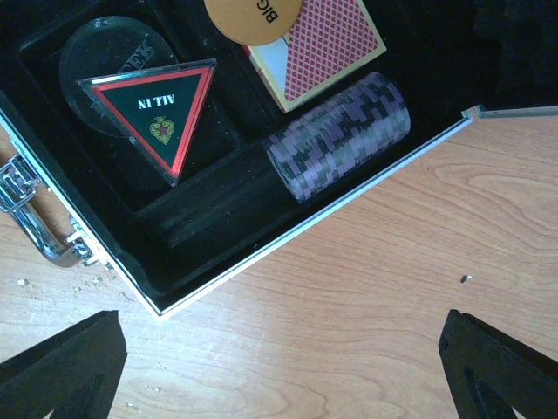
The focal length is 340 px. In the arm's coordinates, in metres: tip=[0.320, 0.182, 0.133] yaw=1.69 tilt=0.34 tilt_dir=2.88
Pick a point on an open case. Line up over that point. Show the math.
Open case: at (218, 231)
Spot straight below the gripper: (262, 249)
Error right in the image ≈ -0.026 m
Error up in the image ≈ 0.005 m
Image right, in the arm's axes = (cos(yaw), sin(yaw)) = (cos(1.69), sin(1.69)) = (-0.119, 0.993)
Image up, in the arm's axes = (-sin(yaw), cos(yaw)) = (-0.993, -0.119)
Move = error right × image right + error up × image up = -0.026 × (-0.119, 0.993) + 0.005 × (-0.993, -0.119) = (-0.002, -0.026) m
Goal = tip + move = (0.320, 0.182) + (-0.002, -0.026) = (0.318, 0.156) m
Length of the move = √((-0.002)² + (-0.026)²) = 0.026 m
Lined up already (within 0.02 m)? 0.026 ≥ 0.02, so no
